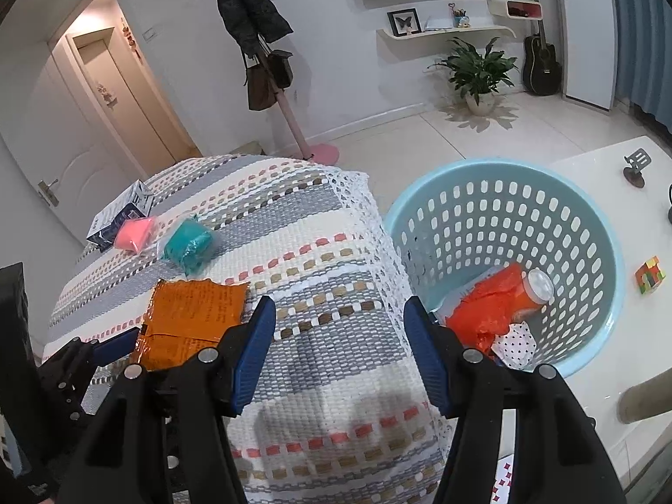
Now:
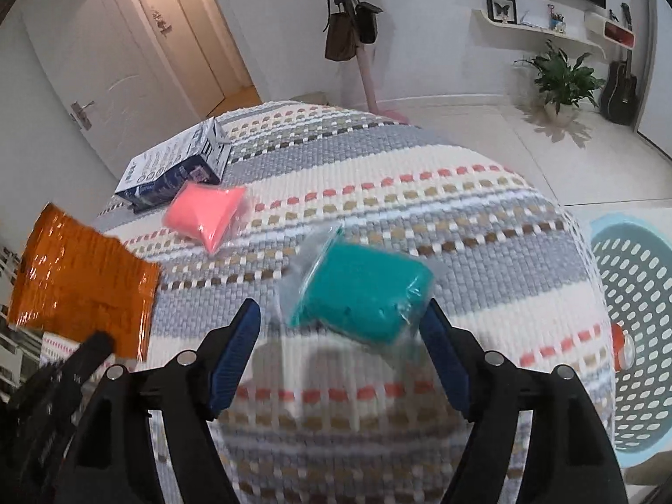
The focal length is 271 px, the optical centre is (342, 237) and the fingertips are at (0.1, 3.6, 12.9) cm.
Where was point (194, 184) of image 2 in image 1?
[129, 220]
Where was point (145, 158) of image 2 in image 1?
[103, 213]
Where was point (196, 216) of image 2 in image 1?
[130, 237]
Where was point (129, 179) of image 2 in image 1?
[94, 228]
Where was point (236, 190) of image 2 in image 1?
[151, 218]
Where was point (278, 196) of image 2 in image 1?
[172, 217]
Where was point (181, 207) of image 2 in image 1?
[123, 235]
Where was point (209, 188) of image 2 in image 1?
[137, 220]
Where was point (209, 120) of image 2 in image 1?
[136, 181]
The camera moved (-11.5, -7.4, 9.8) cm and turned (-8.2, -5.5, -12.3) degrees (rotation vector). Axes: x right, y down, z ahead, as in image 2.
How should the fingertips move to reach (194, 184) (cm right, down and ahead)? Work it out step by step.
Match in image 1: (129, 220)
Lens distortion: too large to triangulate
Estimated depth ≈ 17.8 cm
Right of the camera ≈ -11.0 cm
Down from the camera ≈ -3.9 cm
Offset = (right, down, depth) − fingertips = (-11.0, -3.9, 17.8) − (0.1, 3.6, 12.9) = (-11.1, -7.5, 4.9) cm
Between the fingers? no
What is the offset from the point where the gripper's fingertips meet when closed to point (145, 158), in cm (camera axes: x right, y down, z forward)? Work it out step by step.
Match in image 1: (103, 213)
Lens distortion: too large to triangulate
Estimated depth ≈ 22.2 cm
Right of the camera ≈ -20.8 cm
Down from the camera ≈ -8.4 cm
Offset = (right, down, depth) − fingertips = (-20.8, -8.4, 22.2) − (0.1, 3.6, 12.9) = (-20.9, -12.0, 9.3) cm
Between the fingers? no
